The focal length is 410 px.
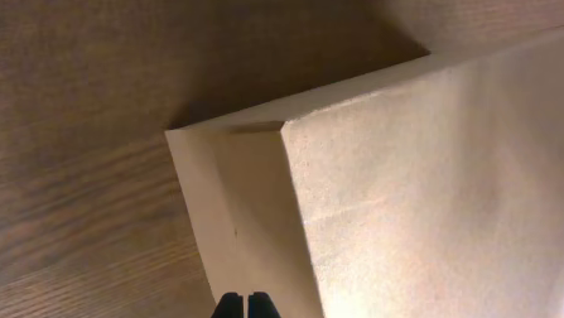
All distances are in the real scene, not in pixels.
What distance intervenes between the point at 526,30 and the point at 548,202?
23.0 centimetres

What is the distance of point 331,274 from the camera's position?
11.3 cm

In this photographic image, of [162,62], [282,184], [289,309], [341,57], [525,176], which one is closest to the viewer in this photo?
[282,184]

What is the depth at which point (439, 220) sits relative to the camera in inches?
5.33

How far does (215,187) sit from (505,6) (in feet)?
0.955

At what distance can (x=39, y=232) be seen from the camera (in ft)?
0.531

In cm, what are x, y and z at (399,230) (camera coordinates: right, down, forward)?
(3.5, 2.1, 12.5)

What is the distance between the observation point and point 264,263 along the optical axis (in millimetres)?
136

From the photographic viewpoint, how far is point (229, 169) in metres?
0.136

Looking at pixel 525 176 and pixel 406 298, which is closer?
pixel 406 298

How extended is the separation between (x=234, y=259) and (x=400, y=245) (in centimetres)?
6.5

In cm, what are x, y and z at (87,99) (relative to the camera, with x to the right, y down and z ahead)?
(-8.4, -2.6, 17.0)

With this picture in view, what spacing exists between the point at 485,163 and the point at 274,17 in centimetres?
12.8

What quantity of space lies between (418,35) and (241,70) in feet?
0.439

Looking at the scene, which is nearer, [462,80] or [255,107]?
[462,80]

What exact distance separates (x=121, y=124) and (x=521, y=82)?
0.527ft

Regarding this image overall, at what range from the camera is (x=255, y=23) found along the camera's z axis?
212mm

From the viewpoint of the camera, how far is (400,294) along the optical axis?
128mm

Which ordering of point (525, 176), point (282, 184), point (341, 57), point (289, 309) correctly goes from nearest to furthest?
1. point (282, 184)
2. point (289, 309)
3. point (525, 176)
4. point (341, 57)

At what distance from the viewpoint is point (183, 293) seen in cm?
19.7

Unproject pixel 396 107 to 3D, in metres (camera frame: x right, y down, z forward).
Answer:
(0.033, -0.015, 0.123)

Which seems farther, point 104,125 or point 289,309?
point 104,125

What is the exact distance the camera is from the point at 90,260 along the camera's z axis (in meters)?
0.173
